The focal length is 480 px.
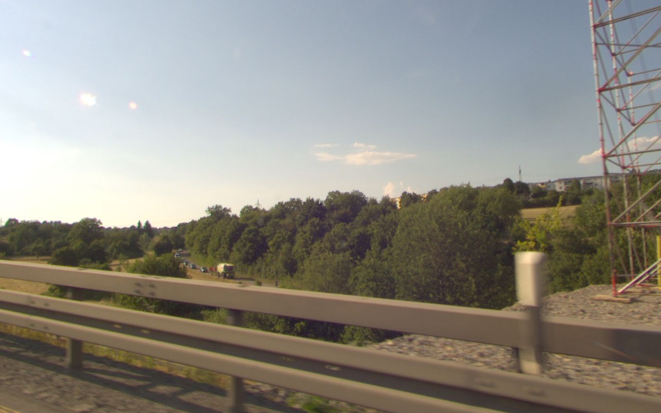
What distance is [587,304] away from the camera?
14187mm

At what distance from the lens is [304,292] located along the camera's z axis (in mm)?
44744

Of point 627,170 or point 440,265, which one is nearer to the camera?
point 627,170

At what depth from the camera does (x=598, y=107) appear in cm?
1496

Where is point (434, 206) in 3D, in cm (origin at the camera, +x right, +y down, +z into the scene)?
(755, -5, 3542)

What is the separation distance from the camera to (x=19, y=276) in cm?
493

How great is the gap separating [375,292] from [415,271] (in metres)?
3.49

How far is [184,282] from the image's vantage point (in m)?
65.1

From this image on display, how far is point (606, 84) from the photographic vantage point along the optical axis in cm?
1476

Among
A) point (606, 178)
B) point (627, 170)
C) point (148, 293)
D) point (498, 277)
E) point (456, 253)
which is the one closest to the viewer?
point (606, 178)

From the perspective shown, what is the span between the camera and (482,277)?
30.0m

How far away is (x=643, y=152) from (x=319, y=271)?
34360 mm

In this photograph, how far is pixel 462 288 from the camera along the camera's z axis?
103ft

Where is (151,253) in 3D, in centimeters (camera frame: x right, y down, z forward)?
(-2435, 619, 6598)

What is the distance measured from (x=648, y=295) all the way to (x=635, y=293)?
36 centimetres

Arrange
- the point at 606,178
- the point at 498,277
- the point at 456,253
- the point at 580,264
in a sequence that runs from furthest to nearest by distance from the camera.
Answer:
the point at 580,264, the point at 456,253, the point at 498,277, the point at 606,178

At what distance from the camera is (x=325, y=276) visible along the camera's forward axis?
150 feet

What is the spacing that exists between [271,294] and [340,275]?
25.7 feet

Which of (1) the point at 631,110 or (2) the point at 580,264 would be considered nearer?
(1) the point at 631,110

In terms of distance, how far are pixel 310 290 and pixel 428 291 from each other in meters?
12.2

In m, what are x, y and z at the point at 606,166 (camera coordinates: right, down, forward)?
(8.45, -1.18, 14.88)

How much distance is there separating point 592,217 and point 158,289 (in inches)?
2663

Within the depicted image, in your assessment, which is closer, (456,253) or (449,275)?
(449,275)
